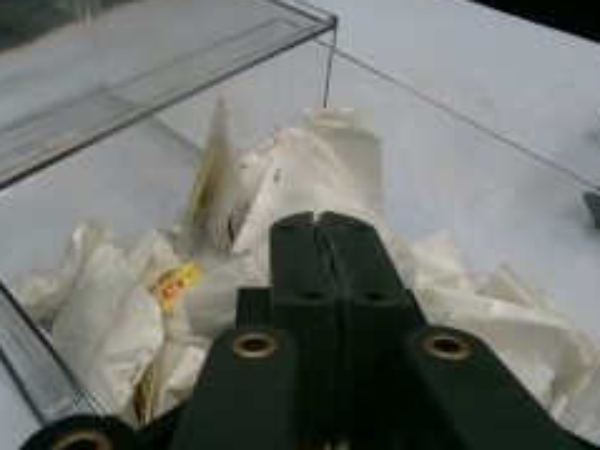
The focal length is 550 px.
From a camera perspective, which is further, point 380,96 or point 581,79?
point 581,79

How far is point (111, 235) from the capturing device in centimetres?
19.7

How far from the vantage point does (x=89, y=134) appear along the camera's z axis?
14.6 cm

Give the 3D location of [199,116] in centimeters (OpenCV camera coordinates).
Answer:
(-3.9, -4.2, 21.0)

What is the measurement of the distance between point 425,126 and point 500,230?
4.6cm

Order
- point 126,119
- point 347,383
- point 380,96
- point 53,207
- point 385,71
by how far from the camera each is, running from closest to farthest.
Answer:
point 347,383
point 126,119
point 380,96
point 53,207
point 385,71

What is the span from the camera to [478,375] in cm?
6.7

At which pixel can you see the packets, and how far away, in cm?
[111, 315], 16.4 cm

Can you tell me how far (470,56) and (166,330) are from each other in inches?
13.98

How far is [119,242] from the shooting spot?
0.197 m

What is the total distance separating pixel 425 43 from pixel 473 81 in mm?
61

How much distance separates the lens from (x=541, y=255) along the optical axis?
194mm

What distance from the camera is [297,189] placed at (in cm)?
19.7

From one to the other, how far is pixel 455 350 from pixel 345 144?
0.146 metres

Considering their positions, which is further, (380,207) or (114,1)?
(114,1)

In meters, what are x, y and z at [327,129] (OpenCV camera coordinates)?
(0.010, -0.036, 0.210)

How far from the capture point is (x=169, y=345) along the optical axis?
162 millimetres

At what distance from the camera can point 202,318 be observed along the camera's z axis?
0.166 metres

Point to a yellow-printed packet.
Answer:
(176,287)
